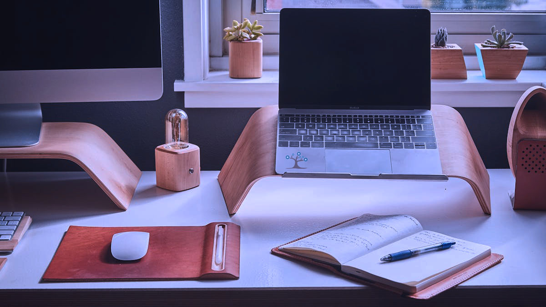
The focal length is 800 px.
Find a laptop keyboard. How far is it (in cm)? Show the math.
Location: (356, 130)
Opposite edges: (278, 129), (433, 133)
Size in pixels = sqrt((433 - 278)^2 + (133 - 129)^2) = 155 px
Real size: about 26.9 cm
Distance = focal length * real size / size in pixels = 800 * 26.9 / 155 = 138.8 cm
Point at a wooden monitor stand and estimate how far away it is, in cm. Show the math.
Location: (264, 155)
Opposite edges: (224, 163), (477, 153)
Size in pixels = sqrt((477 - 224)^2 + (163 - 153)^2) = 253 px
Real size: about 44.0 cm
Distance = focal length * real size / size in pixels = 800 * 44.0 / 253 = 139.1 cm
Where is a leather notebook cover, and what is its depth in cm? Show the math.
Location: (417, 295)
Opposite edges: (271, 251), (497, 263)
Size in pixels = sqrt((497 - 271)^2 + (263 - 251)^2) = 226 px
Real size: about 31.7 cm
Distance = focal length * real size / size in pixels = 800 * 31.7 / 226 = 112.2 cm
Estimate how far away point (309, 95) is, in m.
1.444
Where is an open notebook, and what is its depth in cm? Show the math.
Location: (381, 242)
Opposite edges: (275, 249), (499, 260)
Size in pixels = sqrt((499 - 275)^2 + (260 - 249)^2) = 224 px
Real size: about 32.9 cm
Distance = focal length * real size / size in pixels = 800 * 32.9 / 224 = 117.5 cm
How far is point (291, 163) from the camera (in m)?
1.327
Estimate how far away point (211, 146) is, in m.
1.685
